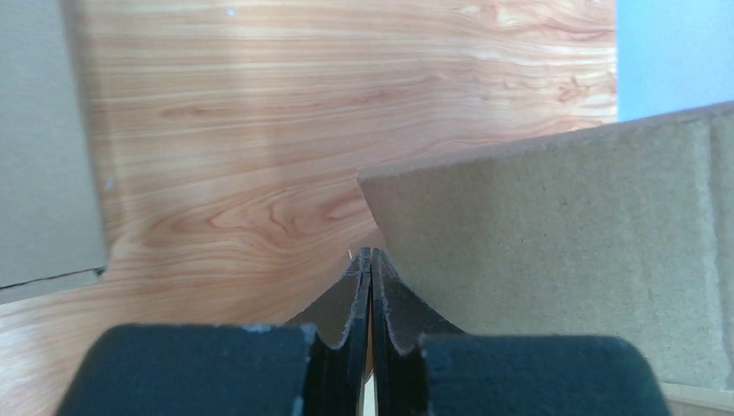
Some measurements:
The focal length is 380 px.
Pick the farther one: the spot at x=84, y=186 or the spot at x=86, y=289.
The spot at x=86, y=289.

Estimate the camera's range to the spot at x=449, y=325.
7.8 cm.

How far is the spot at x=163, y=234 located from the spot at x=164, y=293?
3.6 cm.

